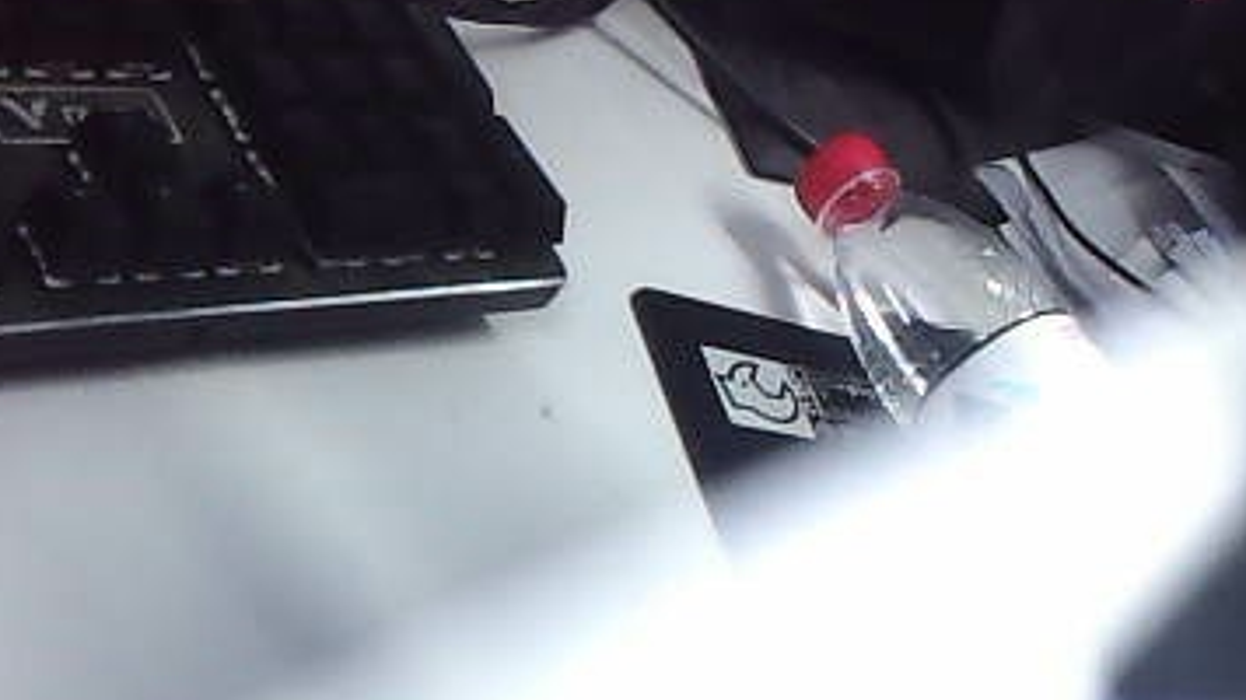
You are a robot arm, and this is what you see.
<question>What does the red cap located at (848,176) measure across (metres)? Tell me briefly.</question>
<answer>The physical width of the red cap located at (848,176) comes out to 0.031 m.</answer>
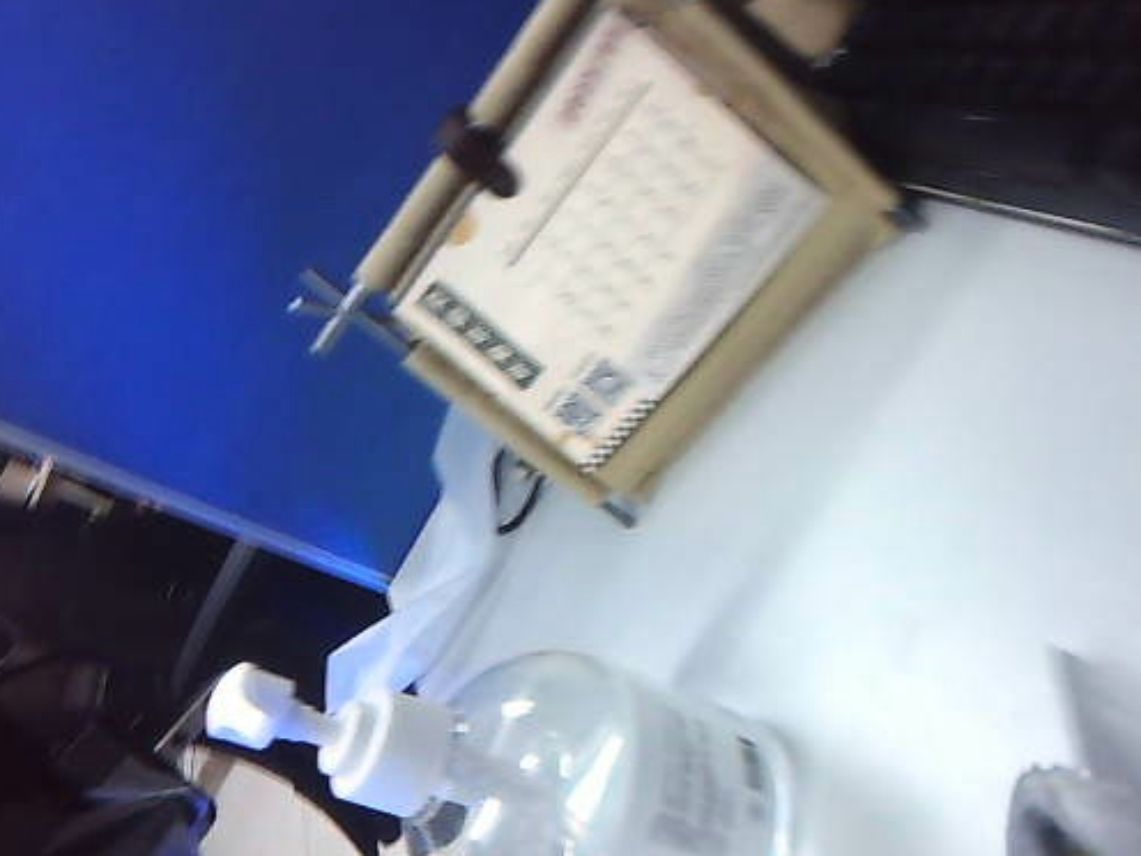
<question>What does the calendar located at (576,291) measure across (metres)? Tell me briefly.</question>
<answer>The physical width of the calendar located at (576,291) comes out to 0.107 m.</answer>
